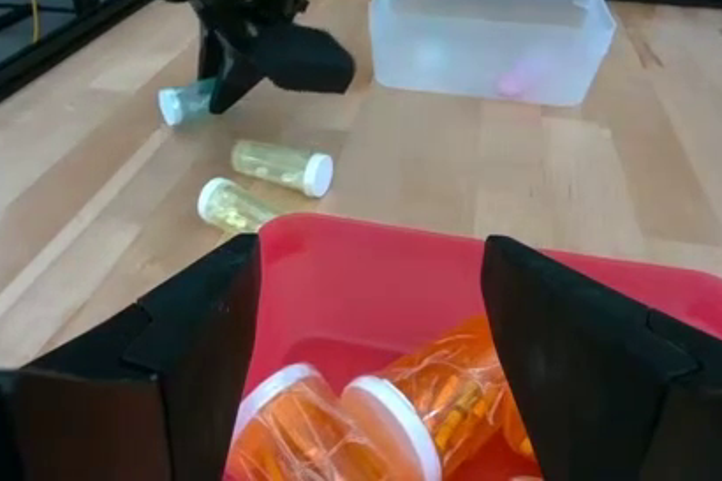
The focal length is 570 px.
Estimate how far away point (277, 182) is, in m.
0.36
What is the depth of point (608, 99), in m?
0.46
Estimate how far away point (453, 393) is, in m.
0.20
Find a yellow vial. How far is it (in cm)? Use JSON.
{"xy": [298, 170], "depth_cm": 34.9}
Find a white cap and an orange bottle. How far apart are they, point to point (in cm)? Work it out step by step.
White cap: pixel (379, 407), depth: about 18.5 cm
Orange bottle: pixel (430, 407), depth: about 19.1 cm
Gap across the image: about 1.8 cm
Depth gap = 19.1 - 18.5 = 0.6 cm
Total distance = sqrt(gap across the image^2 + depth gap^2) = sqrt(1.8^2 + 0.6^2) = 1.9 cm
